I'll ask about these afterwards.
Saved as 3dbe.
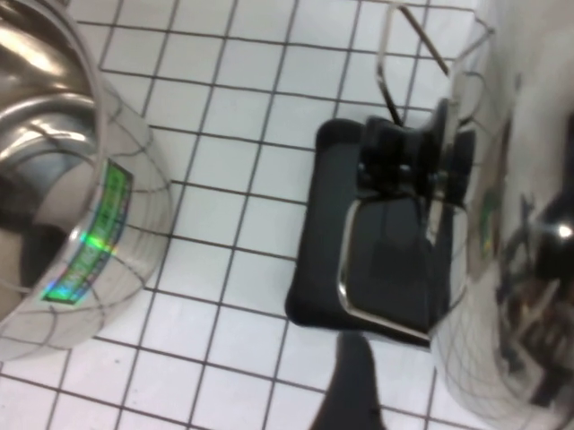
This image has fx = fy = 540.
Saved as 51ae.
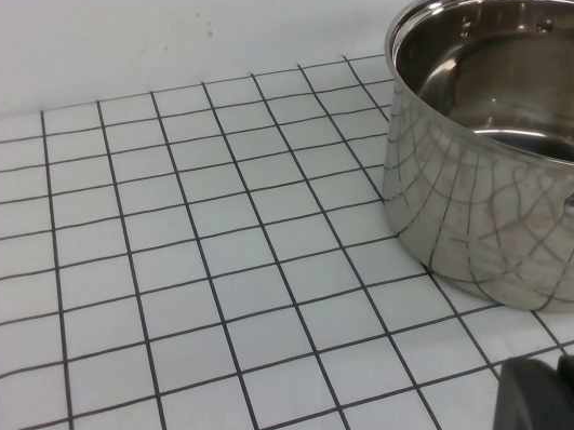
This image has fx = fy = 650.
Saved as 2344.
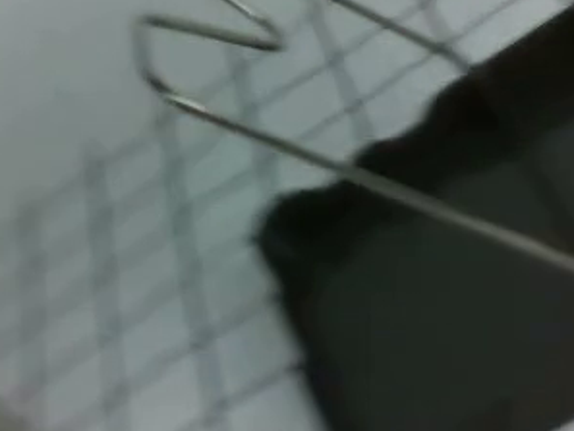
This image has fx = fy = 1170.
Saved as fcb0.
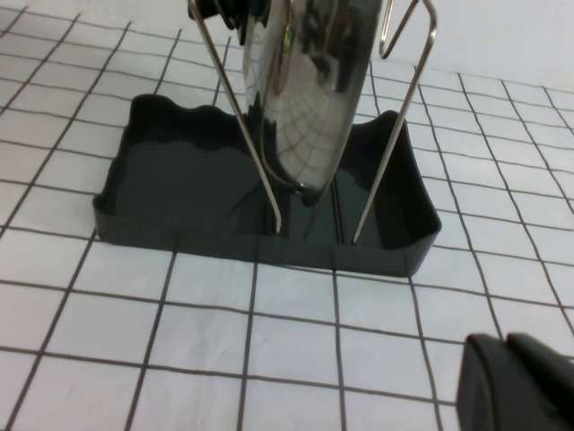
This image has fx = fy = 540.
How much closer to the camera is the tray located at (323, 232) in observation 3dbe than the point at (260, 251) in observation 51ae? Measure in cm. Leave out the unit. 9.6
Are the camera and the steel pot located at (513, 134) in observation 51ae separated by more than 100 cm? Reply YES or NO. NO.
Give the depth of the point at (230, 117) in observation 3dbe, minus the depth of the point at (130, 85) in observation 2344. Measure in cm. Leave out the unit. -19.5
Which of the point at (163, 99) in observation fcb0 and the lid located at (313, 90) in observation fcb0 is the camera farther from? point at (163, 99) in observation fcb0
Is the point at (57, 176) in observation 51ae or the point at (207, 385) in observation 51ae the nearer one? point at (207, 385) in observation 51ae
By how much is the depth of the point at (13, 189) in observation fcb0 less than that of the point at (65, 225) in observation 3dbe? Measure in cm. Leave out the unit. 6.1
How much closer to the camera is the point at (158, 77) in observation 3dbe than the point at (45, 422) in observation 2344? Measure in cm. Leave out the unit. 7.2
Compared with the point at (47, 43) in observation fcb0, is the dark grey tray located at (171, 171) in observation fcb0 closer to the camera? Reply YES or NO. YES.
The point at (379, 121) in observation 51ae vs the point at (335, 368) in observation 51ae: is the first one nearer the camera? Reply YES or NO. NO.
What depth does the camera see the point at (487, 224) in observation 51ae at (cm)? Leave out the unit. 39.5
